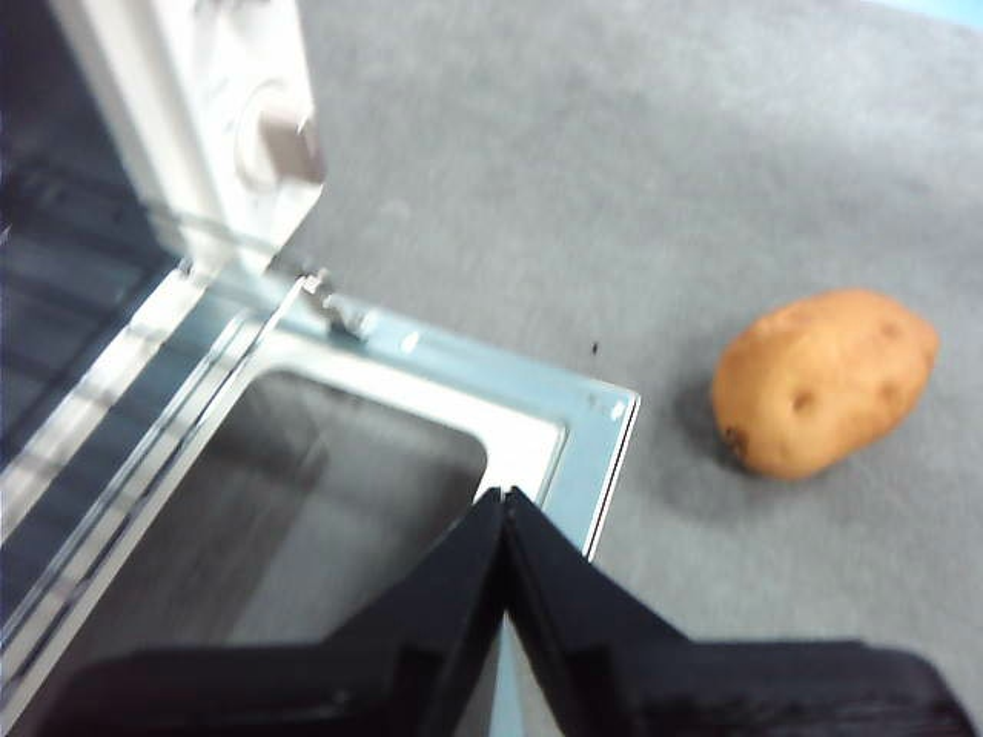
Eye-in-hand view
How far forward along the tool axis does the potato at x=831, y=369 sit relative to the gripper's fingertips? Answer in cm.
12.8 centimeters
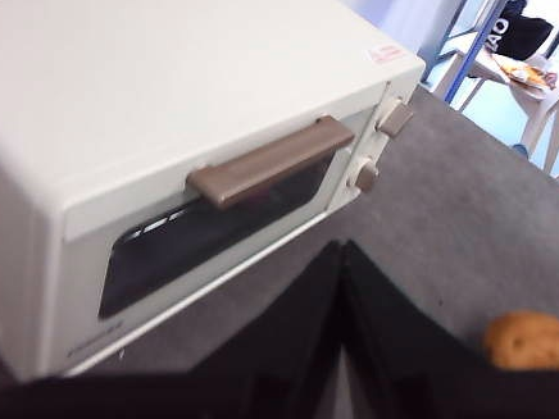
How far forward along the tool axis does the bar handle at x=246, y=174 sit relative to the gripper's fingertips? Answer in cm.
21.4 centimeters
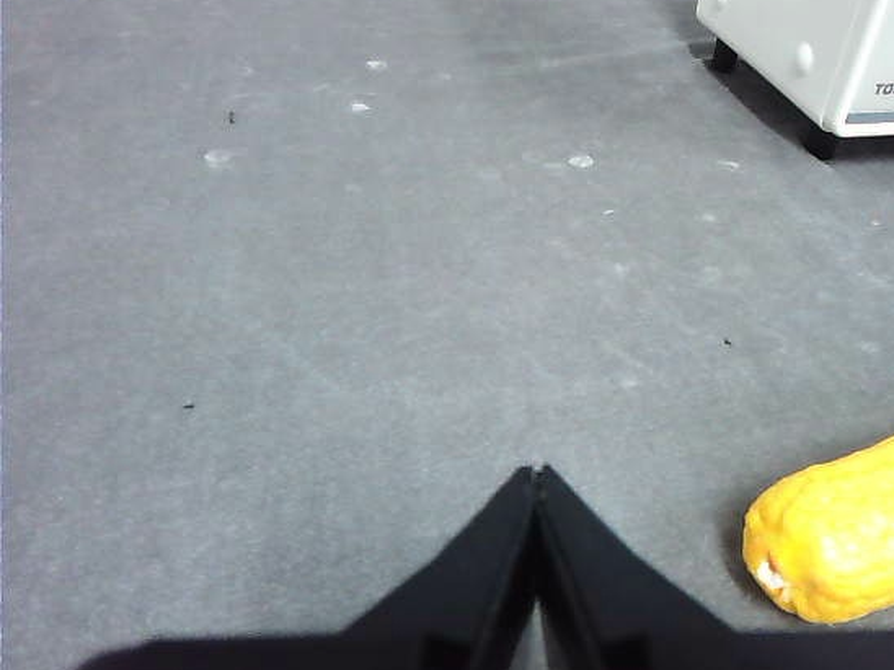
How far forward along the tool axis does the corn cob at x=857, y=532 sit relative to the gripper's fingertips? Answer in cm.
6.8 centimeters
